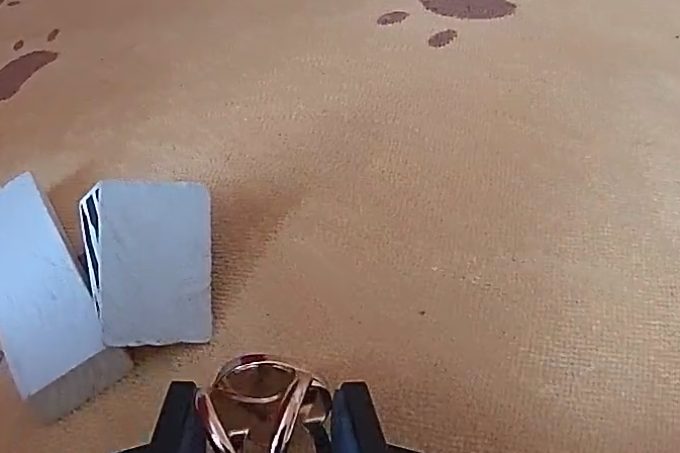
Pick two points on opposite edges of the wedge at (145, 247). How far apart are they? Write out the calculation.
Real span ~ 4.1 cm
Edge pixels: (144, 181), (147, 346)
Span in pixels = sqrt((147 - 144)**2 + (346 - 181)**2) = 165 px
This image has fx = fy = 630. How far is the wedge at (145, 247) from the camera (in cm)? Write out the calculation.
Depth = focal length * real span / span in pixels = 630 * 4.1 / 165 = 15.7 cm
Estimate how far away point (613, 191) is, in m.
0.159
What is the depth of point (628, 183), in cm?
16.0
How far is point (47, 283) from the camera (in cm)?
16.8
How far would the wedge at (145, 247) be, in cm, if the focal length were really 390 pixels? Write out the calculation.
Depth = focal length * real span / span in pixels = 390 * 4.1 / 165 = 9.7 cm
